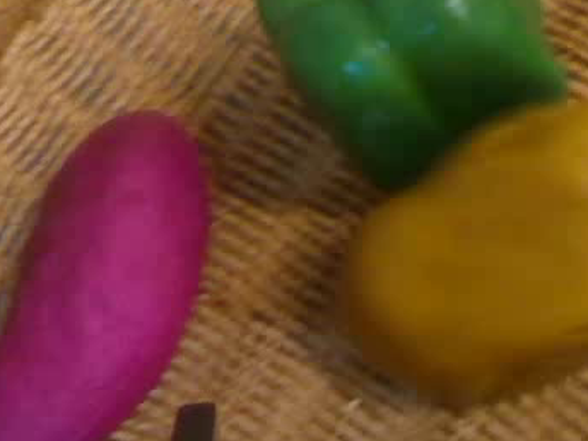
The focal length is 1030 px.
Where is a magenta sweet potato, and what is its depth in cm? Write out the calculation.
Location: (91, 306)
Endpoints: (13, 293), (173, 352)
Span in the image = √((173 - 13)² + (352 - 293)²) = 171 px
Actual span ≈ 4.3 cm
Depth = focal length × actual span / span in the image = 1030 × 4.3 / 171 = 25.9 cm
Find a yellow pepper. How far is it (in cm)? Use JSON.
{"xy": [535, 245], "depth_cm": 23.2}
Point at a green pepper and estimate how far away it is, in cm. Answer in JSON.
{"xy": [405, 5], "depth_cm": 23.3}
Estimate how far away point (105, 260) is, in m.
0.25
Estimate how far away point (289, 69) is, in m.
0.25
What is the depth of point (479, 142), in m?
0.25
